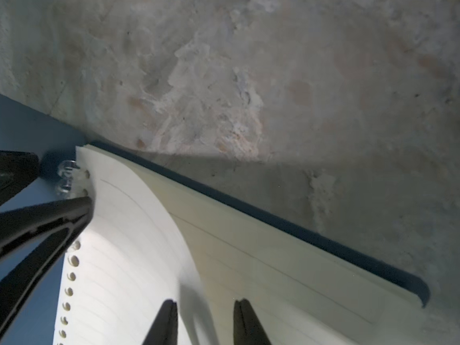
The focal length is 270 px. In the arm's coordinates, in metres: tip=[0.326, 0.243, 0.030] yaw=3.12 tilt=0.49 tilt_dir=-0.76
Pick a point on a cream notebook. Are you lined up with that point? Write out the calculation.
Cream notebook: pixel (333, 329)
Where the gripper would land: (221, 275)
Gap right in the picture ≈ 0.046 m
Gap up in the picture ≈ -0.012 m
Picture right, in the arm's axes = (cos(yaw), sin(yaw)) = (cos(3.12), sin(3.12)) = (-1.000, 0.022)
Picture up, in the arm's axes = (-sin(yaw), cos(yaw)) = (-0.022, -1.000)
Move = gap right × picture right + gap up × picture up = 0.046 × (-1.000, 0.022) + (-0.012) × (-0.022, -1.000) = (-0.046, 0.013) m
Target = tip + move = (0.326, 0.243) + (-0.046, 0.013) = (0.280, 0.256) m
Distance to move = √((-0.046)² + 0.013²) = 0.048 m
Lined up (within 0.02 m)? 0.048 ≥ 0.02, so no
